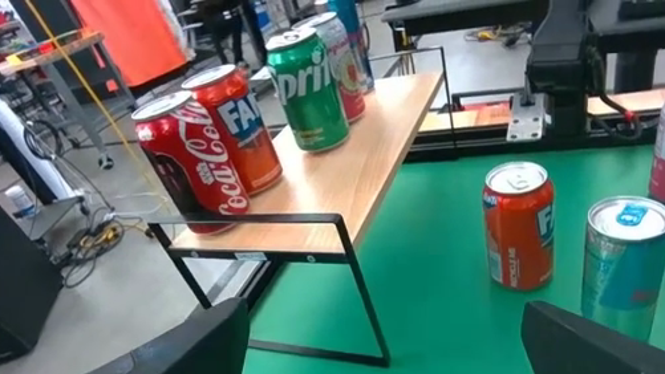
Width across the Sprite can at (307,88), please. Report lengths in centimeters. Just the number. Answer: 6.3
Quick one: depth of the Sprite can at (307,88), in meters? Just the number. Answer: 0.441
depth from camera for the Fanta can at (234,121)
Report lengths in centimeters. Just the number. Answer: 40.4
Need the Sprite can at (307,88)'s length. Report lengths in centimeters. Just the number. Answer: 12.8
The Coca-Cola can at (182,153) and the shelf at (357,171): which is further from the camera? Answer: shelf
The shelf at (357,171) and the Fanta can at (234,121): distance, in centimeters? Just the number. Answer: 12.8
